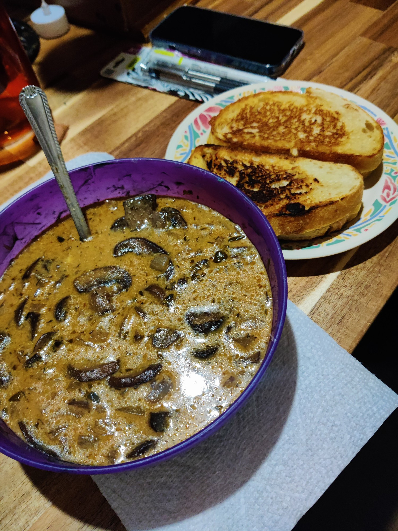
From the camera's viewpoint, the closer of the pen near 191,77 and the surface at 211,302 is the surface at 211,302.
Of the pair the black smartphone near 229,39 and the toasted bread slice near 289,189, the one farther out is the black smartphone.
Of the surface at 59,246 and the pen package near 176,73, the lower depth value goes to the surface at 59,246.
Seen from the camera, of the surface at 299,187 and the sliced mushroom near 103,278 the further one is the surface at 299,187.
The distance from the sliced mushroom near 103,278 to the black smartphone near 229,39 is 11.9 inches.
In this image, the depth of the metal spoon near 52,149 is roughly 12.5 inches.
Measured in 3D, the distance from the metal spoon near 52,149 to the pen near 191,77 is 9.0 inches.
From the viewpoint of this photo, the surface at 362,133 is 16.5 inches away.
